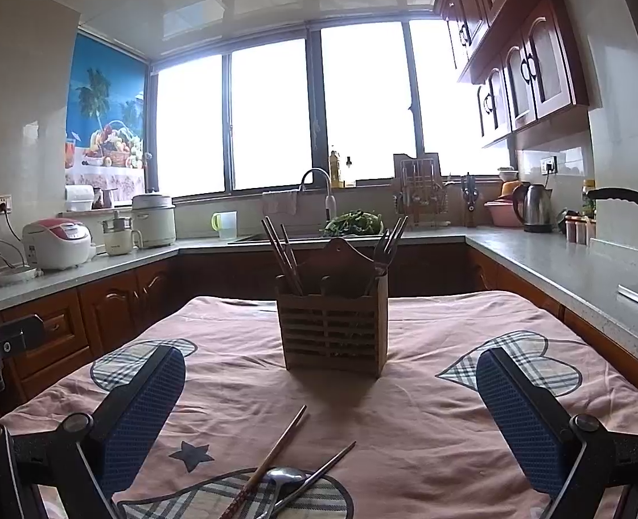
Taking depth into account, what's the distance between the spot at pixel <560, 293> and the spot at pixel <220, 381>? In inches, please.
24.5 in
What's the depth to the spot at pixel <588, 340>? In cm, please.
44.7 cm
